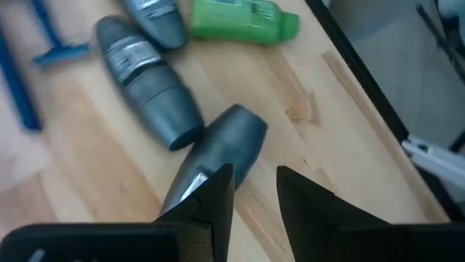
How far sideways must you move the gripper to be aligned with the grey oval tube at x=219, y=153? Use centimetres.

Left 2.0 cm.

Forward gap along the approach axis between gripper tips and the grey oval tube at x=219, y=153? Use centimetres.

4.3 cm.

